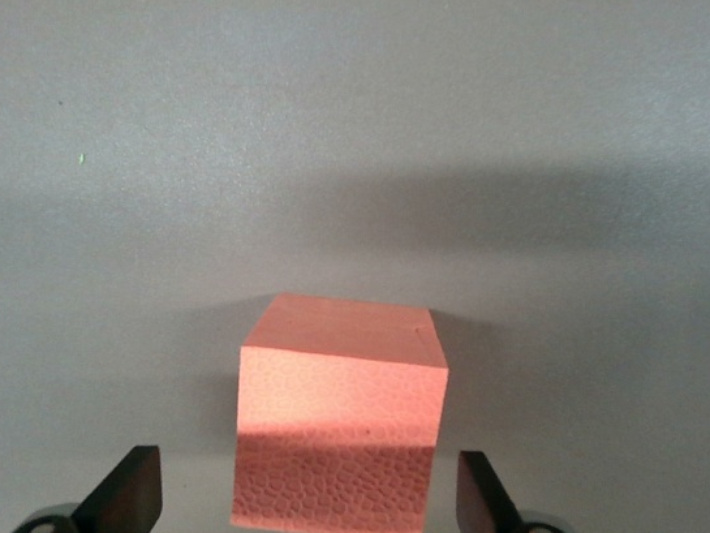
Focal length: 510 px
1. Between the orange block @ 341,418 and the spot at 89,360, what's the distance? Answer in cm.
12.6 cm
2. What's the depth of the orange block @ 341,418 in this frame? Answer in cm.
14.4 cm
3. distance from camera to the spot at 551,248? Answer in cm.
19.4 cm
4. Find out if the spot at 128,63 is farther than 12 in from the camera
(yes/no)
no
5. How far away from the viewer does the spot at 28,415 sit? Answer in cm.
21.3 cm
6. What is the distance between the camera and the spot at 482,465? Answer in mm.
139 mm
